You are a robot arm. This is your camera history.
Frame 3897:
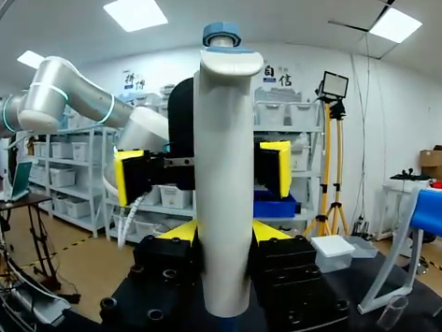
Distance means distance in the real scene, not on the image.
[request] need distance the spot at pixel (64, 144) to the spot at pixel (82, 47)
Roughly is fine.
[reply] approx. 149 centimetres
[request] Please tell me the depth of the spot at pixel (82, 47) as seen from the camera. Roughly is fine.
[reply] approx. 201 centimetres
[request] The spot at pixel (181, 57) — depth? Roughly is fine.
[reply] approx. 240 centimetres
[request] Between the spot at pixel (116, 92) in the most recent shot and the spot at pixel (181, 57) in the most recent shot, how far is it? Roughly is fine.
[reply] approx. 113 centimetres
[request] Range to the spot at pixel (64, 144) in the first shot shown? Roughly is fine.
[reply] approx. 222 centimetres
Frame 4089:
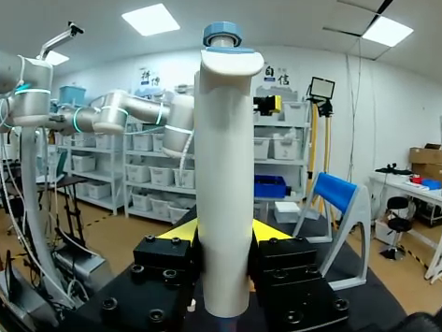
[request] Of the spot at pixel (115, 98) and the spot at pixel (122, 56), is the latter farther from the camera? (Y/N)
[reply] Y
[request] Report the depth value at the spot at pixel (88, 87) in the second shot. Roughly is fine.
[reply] approx. 313 centimetres
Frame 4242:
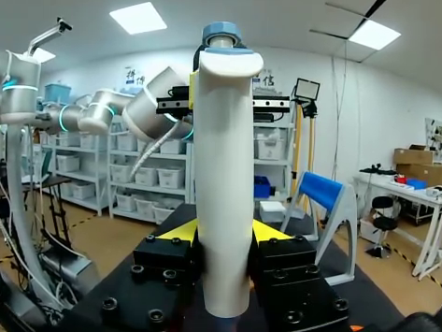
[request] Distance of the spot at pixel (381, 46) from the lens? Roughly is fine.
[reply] approx. 167 centimetres
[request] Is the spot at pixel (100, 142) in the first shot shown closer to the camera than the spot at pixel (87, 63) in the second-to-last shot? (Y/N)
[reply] Y
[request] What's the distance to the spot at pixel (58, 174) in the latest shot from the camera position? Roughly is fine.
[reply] approx. 260 centimetres
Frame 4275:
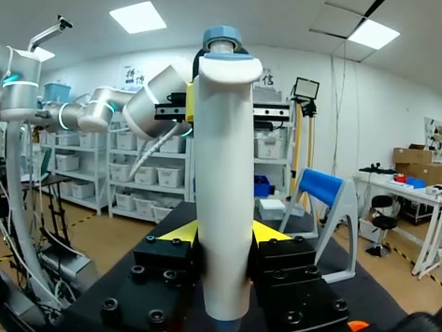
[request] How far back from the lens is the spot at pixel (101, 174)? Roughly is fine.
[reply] approx. 263 centimetres
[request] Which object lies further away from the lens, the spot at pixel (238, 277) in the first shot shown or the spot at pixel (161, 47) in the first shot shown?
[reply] the spot at pixel (161, 47) in the first shot shown
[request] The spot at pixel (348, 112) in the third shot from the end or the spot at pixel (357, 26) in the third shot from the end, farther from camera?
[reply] the spot at pixel (348, 112) in the third shot from the end
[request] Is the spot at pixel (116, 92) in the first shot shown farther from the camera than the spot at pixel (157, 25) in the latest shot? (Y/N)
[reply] Y
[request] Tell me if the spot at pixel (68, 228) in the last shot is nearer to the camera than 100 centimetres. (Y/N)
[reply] N
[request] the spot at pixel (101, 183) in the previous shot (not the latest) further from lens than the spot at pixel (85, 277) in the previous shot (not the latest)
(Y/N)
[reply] Y
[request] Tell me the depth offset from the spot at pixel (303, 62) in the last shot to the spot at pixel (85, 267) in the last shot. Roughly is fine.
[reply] approx. -161 centimetres
